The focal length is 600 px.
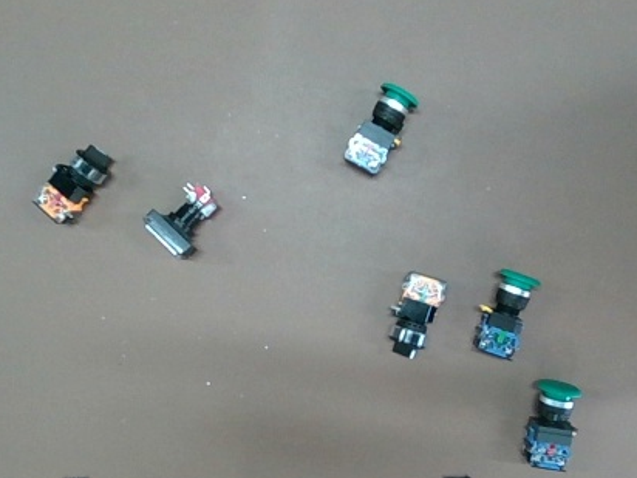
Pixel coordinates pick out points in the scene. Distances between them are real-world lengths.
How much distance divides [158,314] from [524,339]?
0.351 m

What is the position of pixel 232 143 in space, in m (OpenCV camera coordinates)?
(-0.082, -0.090, 0.574)

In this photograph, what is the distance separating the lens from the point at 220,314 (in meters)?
0.572

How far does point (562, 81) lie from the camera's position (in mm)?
564

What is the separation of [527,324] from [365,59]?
0.291 m

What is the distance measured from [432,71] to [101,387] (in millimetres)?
439

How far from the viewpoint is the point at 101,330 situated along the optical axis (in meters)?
0.576

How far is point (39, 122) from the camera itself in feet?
1.907

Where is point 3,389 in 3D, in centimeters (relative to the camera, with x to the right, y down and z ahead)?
(-31.4, 15.0, 57.9)

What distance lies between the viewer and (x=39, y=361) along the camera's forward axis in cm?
57.8

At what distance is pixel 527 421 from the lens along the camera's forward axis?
0.560 metres

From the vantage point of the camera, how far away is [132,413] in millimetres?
574

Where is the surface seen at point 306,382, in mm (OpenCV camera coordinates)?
(-11, 139, 568)

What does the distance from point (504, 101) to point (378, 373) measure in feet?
0.920

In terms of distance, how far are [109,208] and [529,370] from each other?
1.414 feet

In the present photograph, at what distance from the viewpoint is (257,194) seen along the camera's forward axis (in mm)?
573

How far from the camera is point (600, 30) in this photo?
1.849 ft

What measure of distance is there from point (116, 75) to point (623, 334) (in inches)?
21.24
